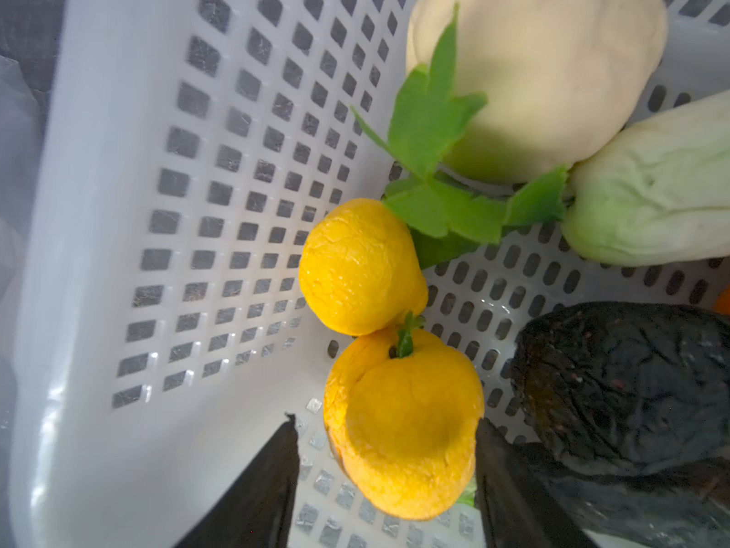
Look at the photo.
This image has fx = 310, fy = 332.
Query: A person faces the camera. To push the pepper at column 403, row 450 toward the avocado at column 644, row 389, which way should they slide it, their left or right?
Result: left
Query: To stop the pepper at column 403, row 450 from being pushed sideways into the avocado at column 644, row 389, which side of the pepper at column 403, row 450 should a stopper go on, left or right, as the camera sees it?
Result: right
